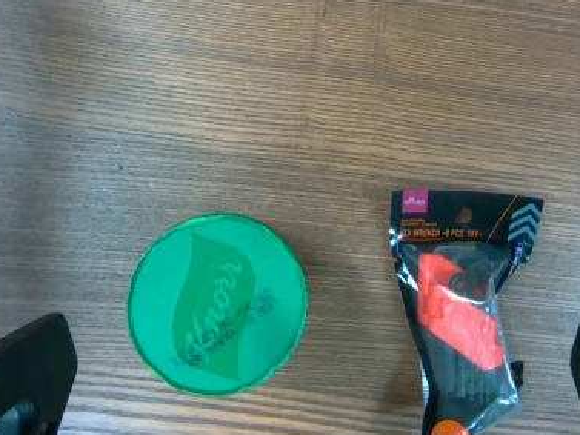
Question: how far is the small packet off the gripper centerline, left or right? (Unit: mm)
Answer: 76 right

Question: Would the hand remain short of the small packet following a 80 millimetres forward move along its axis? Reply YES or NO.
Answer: YES

